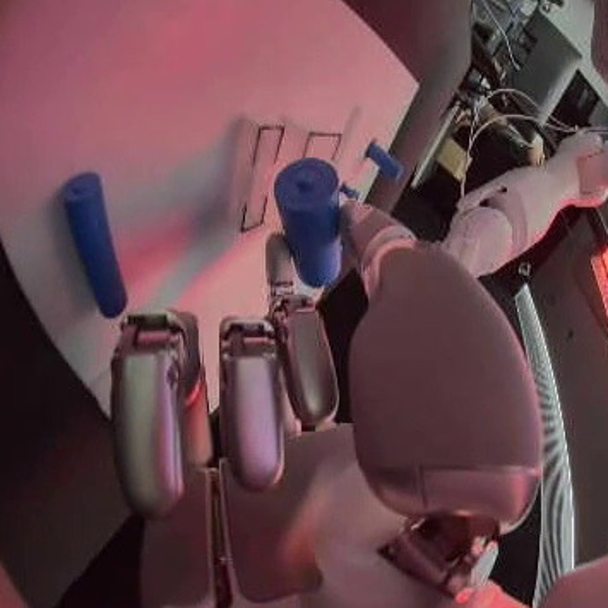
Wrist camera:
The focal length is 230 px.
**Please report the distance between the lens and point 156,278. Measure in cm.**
about 11.5 centimetres

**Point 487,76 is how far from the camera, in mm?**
about 405 millimetres

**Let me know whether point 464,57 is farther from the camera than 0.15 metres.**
yep

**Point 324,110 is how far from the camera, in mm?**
about 142 millimetres

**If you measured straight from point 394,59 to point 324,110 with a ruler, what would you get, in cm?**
about 10.1 centimetres

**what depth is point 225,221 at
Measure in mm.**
about 137 millimetres

